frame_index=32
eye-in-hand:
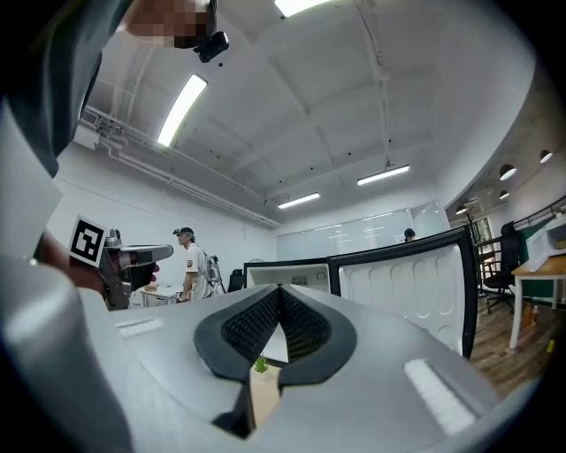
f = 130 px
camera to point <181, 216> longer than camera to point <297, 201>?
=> no
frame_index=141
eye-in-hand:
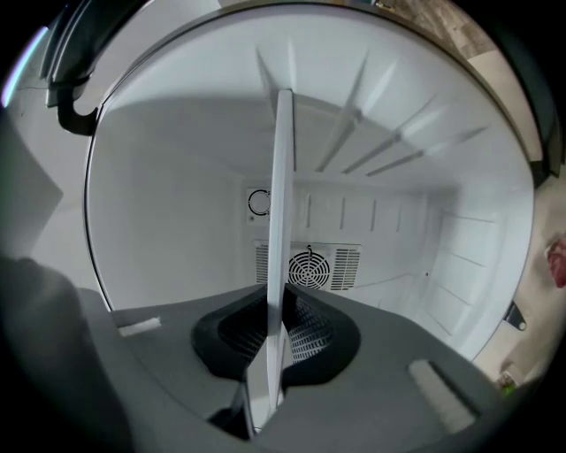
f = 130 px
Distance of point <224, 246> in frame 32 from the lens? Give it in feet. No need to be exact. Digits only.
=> 12
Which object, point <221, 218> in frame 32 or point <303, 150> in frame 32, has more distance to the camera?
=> point <221, 218> in frame 32
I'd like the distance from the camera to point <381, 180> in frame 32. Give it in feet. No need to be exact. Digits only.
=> 13
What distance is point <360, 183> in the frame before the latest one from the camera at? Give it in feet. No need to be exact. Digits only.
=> 10
